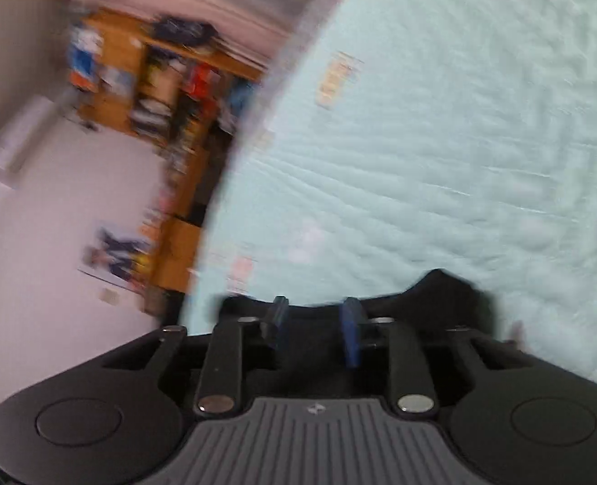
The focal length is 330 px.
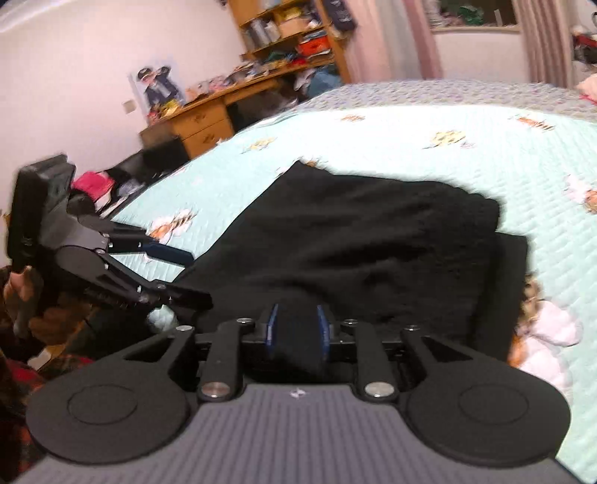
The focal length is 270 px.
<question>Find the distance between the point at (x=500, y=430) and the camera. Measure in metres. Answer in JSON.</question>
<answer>{"result_m": 0.03}</answer>
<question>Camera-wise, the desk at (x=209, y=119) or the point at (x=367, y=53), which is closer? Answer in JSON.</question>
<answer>{"result": "desk at (x=209, y=119)"}</answer>
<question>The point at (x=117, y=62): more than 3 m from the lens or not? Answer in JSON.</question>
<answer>{"result": false}</answer>
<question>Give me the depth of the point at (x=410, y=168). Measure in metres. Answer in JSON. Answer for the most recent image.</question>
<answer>{"result_m": 0.34}</answer>
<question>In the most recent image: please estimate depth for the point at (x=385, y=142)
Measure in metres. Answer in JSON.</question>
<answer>{"result_m": 0.43}</answer>
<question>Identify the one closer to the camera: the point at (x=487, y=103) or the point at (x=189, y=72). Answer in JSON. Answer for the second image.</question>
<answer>{"result": "point at (x=487, y=103)"}</answer>
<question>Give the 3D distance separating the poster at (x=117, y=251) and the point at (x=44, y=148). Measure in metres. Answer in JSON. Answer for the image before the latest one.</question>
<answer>{"result_m": 1.15}</answer>
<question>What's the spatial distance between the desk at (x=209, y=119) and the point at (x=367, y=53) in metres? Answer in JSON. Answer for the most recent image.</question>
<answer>{"result_m": 1.51}</answer>
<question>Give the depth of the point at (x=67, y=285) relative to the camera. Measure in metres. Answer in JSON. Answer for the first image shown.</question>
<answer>{"result_m": 1.82}</answer>
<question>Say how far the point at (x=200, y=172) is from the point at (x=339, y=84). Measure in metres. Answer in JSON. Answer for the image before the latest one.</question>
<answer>{"result_m": 1.82}</answer>
